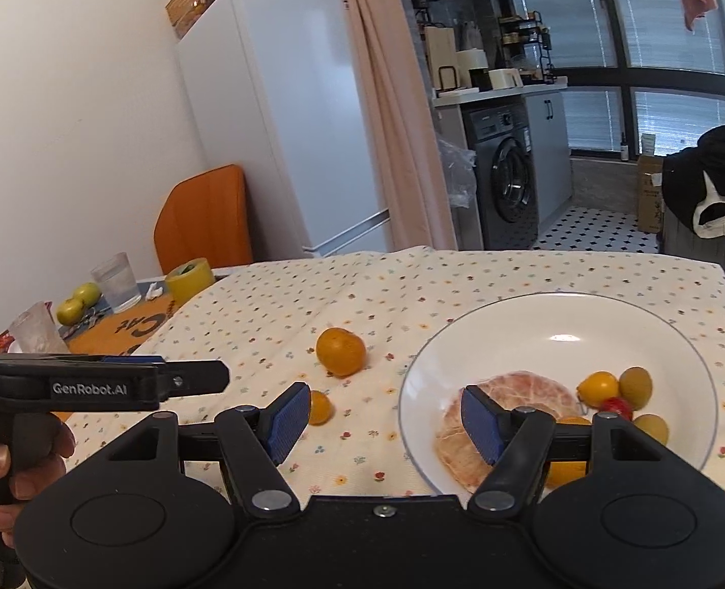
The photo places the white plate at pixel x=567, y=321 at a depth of 268 mm.
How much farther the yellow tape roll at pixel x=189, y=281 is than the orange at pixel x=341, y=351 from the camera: 249 mm.
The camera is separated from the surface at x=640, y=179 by 1753 mm.
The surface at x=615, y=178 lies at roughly 2074 mm from the camera.
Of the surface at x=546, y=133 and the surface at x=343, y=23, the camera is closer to the surface at x=343, y=23.
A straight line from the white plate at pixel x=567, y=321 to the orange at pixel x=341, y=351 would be 186 mm long.
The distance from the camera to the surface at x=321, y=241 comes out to 1114 mm.
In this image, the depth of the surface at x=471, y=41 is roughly 2096 mm.
